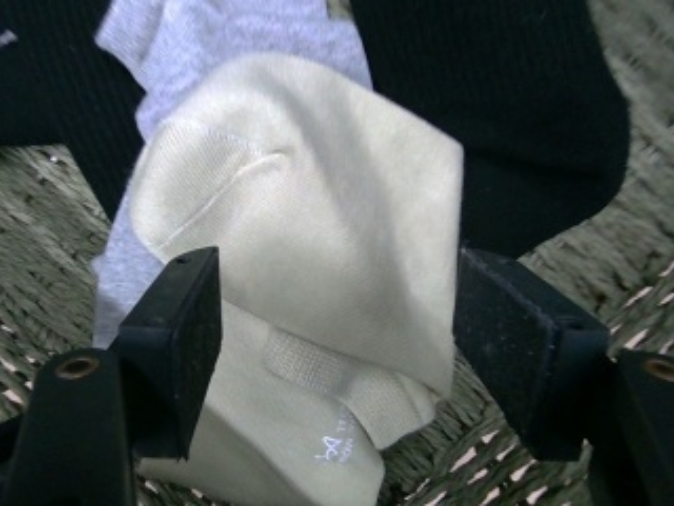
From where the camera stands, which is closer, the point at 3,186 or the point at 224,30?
the point at 224,30

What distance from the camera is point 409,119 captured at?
141 millimetres

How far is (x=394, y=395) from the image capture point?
5.67 inches

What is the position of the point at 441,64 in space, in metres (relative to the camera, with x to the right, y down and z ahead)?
(0.034, -0.062, 0.153)

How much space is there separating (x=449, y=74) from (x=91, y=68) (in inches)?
4.61

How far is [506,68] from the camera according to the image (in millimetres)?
154

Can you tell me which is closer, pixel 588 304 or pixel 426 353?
pixel 426 353

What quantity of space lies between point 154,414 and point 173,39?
11.3 cm

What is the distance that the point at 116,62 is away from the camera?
0.142m

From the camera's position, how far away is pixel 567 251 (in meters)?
0.172

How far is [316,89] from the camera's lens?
5.12 inches

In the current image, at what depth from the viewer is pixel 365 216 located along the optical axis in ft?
0.436

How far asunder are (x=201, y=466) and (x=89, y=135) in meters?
0.117

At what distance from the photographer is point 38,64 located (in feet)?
0.467

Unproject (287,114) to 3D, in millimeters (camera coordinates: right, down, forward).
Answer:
(-13, -36, 118)

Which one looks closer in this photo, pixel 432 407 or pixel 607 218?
pixel 432 407

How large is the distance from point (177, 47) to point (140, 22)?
0.014 m

